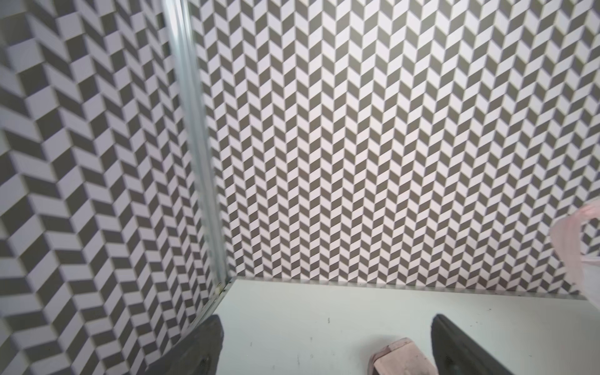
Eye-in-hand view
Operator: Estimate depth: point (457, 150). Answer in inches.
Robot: 16.7
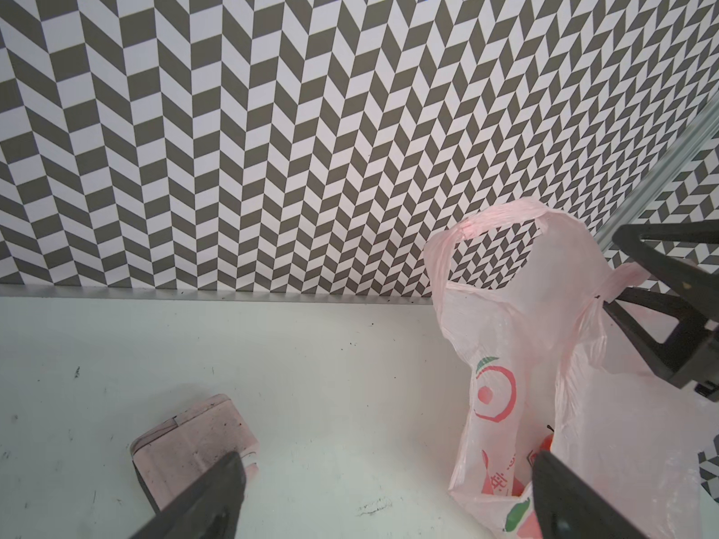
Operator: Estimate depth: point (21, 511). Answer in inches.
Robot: 9.2
